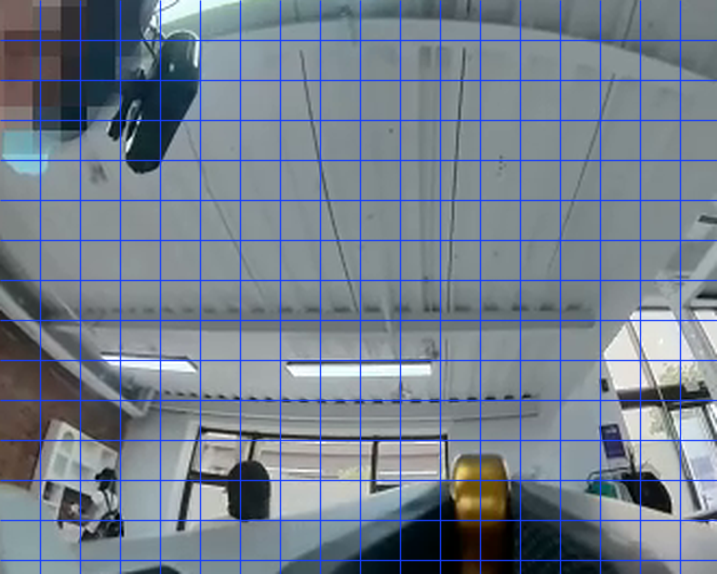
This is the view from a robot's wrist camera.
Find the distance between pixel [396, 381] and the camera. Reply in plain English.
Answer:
About 3.36m from the camera.
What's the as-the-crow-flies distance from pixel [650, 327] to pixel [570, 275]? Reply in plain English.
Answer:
Approximately 3.52m.
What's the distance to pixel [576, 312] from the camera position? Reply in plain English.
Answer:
Roughly 2.14m.
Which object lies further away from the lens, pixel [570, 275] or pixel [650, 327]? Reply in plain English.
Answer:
pixel [650, 327]
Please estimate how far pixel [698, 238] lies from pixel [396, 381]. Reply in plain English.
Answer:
It's about 4.61m.
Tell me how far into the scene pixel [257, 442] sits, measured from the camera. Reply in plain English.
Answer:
Somewhere near 4.17m.
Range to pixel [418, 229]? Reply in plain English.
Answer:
Somewhere near 1.92m.
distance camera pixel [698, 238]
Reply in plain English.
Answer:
Around 2.92m.
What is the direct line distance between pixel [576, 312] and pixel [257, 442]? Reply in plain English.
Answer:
The distance is about 4.04m.
